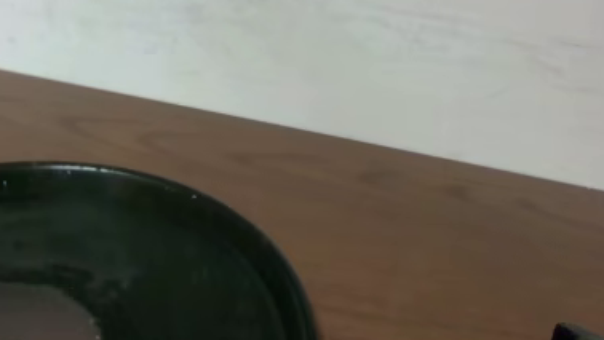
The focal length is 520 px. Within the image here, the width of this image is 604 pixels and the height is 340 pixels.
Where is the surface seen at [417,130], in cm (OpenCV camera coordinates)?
(13.3, -4.6, 60.8)

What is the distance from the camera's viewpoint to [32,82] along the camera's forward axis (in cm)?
62.9

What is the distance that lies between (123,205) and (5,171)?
101mm

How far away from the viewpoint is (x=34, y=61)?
2.112 ft

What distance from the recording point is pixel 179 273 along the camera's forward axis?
1.167ft

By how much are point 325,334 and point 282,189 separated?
183mm

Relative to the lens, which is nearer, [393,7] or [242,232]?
[242,232]

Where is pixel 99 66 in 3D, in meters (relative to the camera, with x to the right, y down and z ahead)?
(-0.251, -0.129, 0.633)

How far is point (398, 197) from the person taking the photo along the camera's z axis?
1.693ft

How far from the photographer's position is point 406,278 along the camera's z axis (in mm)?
402

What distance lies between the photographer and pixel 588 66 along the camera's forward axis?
1.808 ft

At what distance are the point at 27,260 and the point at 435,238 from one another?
0.325 m

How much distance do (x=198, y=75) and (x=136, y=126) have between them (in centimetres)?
10.4

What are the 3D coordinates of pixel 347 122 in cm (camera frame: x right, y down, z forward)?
(5.3, -5.6, 61.7)

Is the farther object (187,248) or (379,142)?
(379,142)

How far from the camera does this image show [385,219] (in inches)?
18.70

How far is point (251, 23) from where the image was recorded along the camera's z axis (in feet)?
1.916

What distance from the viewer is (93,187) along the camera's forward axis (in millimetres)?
420

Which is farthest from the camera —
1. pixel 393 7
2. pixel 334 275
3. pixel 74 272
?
pixel 393 7

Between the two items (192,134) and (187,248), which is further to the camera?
(192,134)

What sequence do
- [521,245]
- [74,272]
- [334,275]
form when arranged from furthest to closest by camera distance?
[521,245] > [334,275] > [74,272]

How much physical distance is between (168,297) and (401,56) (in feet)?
1.226

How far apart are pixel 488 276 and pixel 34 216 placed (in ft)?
1.178
